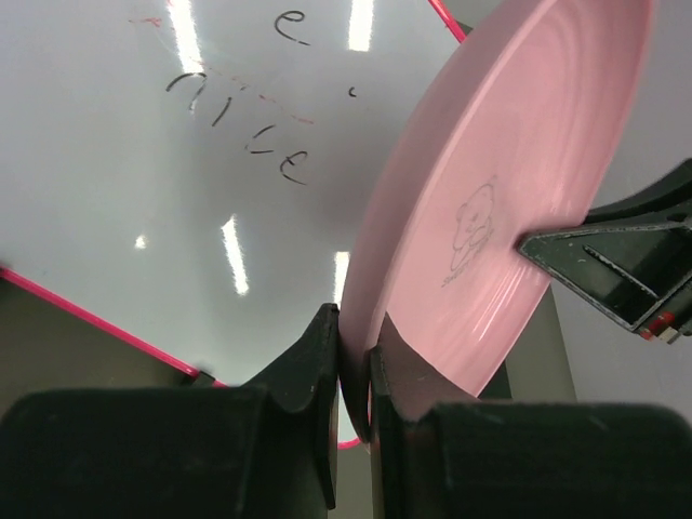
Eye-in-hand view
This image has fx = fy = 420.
lens-to-point at (x=253, y=337) distance - 0.308 metres
estimated 3D distance, the point at (x=484, y=49) to the point at (x=253, y=337) - 0.261 metres
the point at (x=640, y=253) distance from lens - 0.235 metres
the point at (x=290, y=374) distance from viewpoint - 0.085 metres
